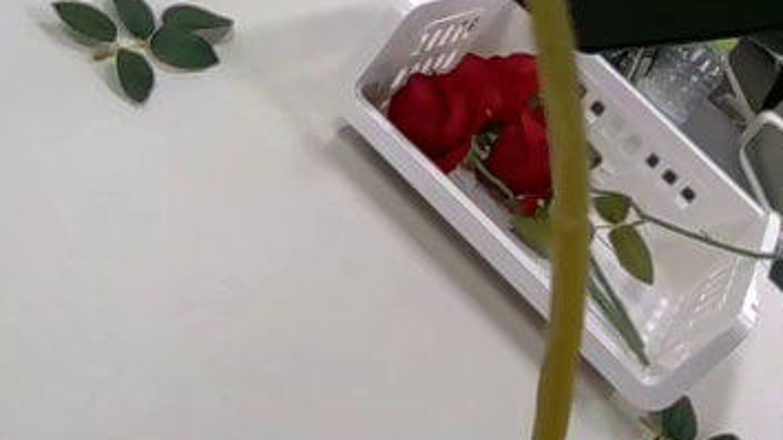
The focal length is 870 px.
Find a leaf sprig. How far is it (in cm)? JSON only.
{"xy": [182, 36], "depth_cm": 65.9}
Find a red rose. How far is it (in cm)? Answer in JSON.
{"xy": [520, 153], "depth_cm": 74.0}
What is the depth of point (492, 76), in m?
0.78
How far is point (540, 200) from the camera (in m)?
0.76
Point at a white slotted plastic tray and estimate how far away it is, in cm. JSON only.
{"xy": [693, 306], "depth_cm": 76.2}
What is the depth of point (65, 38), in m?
0.59
